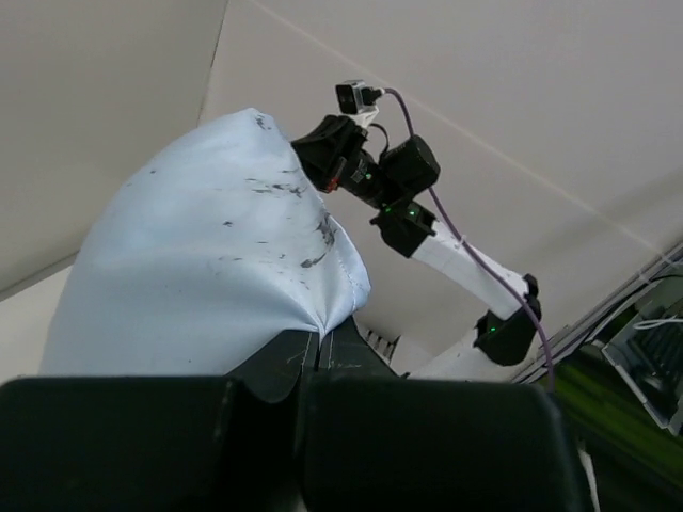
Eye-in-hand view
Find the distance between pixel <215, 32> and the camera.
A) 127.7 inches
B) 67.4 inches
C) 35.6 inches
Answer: C
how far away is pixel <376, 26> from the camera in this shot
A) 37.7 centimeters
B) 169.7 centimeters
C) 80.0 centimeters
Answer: C
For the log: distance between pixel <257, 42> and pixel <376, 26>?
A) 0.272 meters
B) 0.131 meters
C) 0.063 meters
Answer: A
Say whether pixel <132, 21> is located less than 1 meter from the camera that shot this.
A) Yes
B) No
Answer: A
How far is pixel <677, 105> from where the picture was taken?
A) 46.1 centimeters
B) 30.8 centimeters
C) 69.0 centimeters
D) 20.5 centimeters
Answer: C
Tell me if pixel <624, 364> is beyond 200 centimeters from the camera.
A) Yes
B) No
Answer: B
